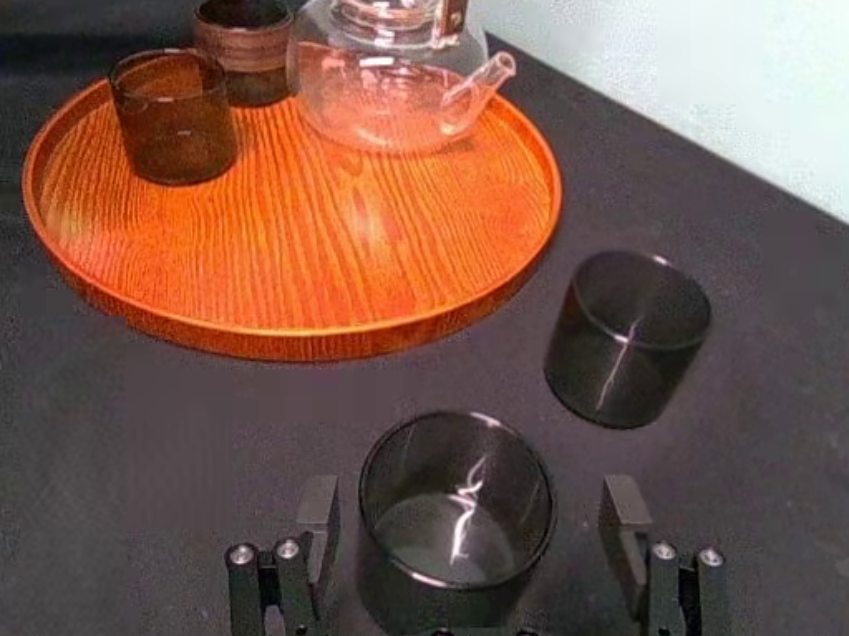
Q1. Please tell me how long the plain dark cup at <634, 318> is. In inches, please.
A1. 3.4 in

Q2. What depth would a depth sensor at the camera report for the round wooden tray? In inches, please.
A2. 14.7 in

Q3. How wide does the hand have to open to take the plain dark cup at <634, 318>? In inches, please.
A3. 2.4 in

